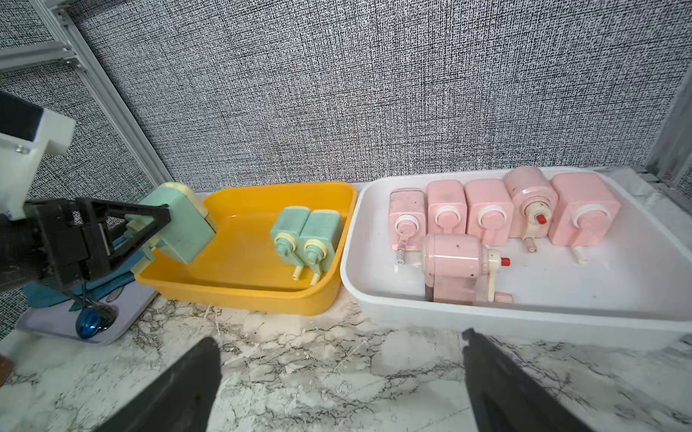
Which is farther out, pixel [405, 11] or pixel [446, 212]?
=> pixel [405, 11]
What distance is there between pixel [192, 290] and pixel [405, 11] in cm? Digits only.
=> 56.1
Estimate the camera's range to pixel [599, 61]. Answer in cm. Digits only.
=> 43.2
